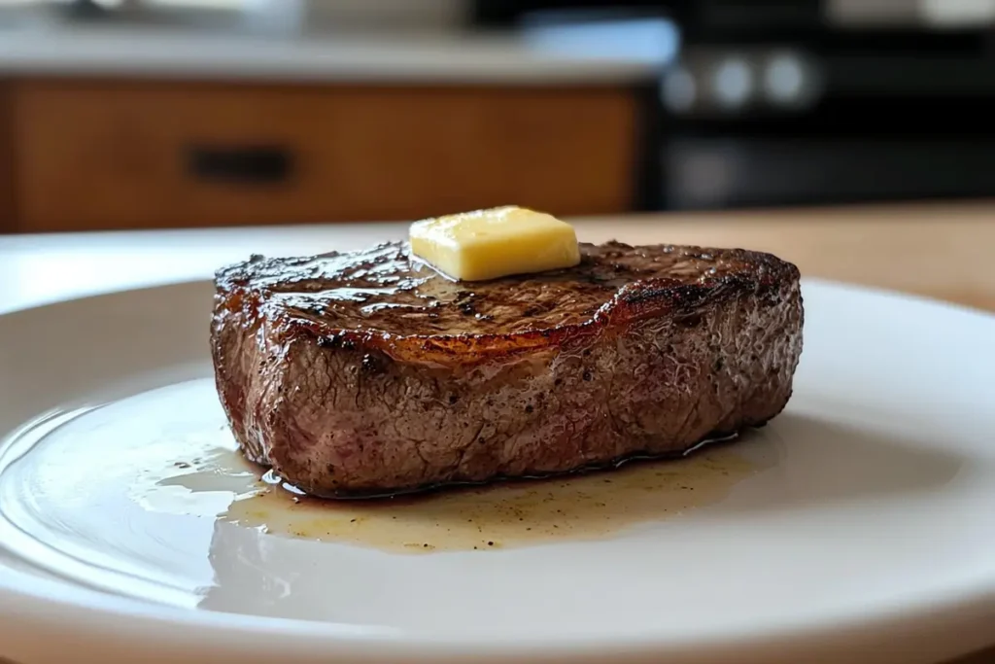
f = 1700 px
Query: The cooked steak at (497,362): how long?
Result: 11.6 cm
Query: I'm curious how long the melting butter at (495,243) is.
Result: 3.5 cm
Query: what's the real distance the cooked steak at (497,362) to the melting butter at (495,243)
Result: 3.9 cm
